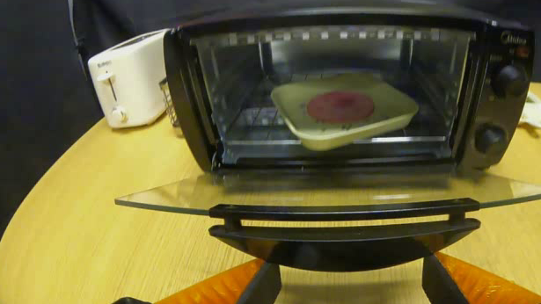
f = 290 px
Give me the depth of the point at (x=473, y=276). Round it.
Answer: About 9 cm.
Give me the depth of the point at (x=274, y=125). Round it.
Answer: About 31 cm.
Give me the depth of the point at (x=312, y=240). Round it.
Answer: About 10 cm.
